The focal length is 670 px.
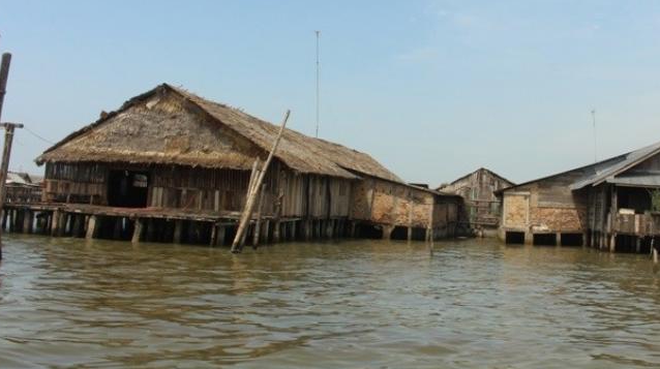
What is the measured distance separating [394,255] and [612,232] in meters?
9.32

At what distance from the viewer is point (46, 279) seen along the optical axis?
11.7 meters

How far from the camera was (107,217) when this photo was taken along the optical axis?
22511 millimetres

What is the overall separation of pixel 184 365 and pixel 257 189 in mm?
11657

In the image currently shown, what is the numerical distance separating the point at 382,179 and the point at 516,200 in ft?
19.8

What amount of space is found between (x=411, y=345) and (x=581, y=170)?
962 inches

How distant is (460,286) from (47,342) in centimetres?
876

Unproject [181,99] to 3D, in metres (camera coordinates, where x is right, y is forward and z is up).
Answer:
(-5.25, 23.71, 3.00)

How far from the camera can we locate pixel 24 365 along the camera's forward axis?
629 cm

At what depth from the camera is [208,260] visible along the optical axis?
1613cm

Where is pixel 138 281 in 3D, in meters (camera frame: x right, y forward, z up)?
(-3.44, 12.00, -1.74)

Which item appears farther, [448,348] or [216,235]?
[216,235]

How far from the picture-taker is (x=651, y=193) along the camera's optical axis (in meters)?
25.4

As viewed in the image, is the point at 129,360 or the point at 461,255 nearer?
the point at 129,360

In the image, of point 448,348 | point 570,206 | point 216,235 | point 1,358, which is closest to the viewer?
point 1,358

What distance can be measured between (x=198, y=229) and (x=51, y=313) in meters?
12.6

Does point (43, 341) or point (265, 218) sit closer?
point (43, 341)

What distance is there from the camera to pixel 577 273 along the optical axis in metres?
17.3

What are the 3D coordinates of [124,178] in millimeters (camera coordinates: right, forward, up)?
(-8456, 27575, 255)

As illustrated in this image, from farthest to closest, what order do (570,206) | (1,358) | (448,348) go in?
(570,206)
(448,348)
(1,358)

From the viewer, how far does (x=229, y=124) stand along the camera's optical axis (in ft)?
74.4

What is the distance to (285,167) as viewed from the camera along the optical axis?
22732 millimetres

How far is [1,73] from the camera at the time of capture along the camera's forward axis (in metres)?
13.5
